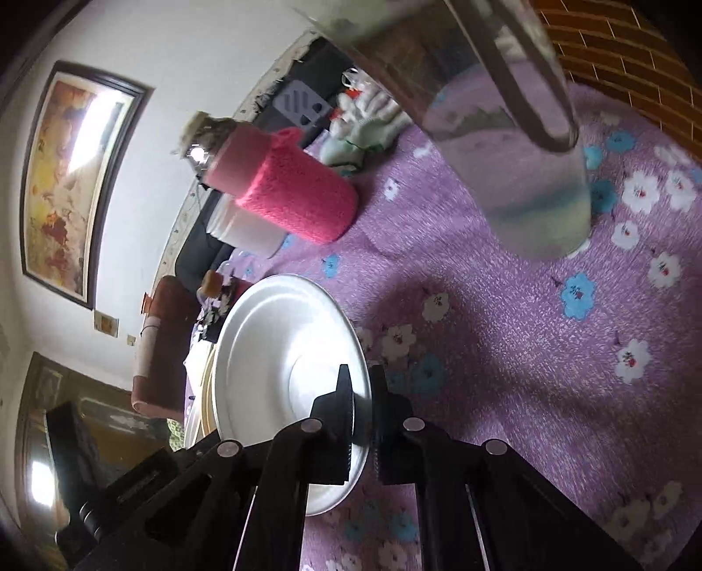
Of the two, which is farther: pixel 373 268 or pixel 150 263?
pixel 150 263

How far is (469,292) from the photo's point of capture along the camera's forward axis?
5.88 inches

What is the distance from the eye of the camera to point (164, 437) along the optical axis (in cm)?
235.1

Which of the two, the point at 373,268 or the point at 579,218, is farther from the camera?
the point at 373,268

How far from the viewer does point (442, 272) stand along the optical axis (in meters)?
0.169

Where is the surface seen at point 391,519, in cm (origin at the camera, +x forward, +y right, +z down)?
(12.0, 2.5, 14.5)

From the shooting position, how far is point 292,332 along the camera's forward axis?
0.166 m

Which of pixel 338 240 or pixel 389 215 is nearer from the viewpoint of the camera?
pixel 389 215

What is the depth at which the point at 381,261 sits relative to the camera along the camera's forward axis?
0.214 metres

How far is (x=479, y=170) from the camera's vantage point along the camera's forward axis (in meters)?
0.085

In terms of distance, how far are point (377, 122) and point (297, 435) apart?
1.027ft

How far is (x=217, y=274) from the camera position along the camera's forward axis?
1.034ft

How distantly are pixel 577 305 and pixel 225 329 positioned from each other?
0.704 ft

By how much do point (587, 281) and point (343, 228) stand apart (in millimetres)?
218

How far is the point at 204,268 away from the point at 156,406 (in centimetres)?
85.5

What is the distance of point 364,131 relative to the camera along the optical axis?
0.906ft

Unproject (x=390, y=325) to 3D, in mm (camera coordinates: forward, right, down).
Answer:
(184, 28, 28)

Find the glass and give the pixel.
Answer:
[518, 145]
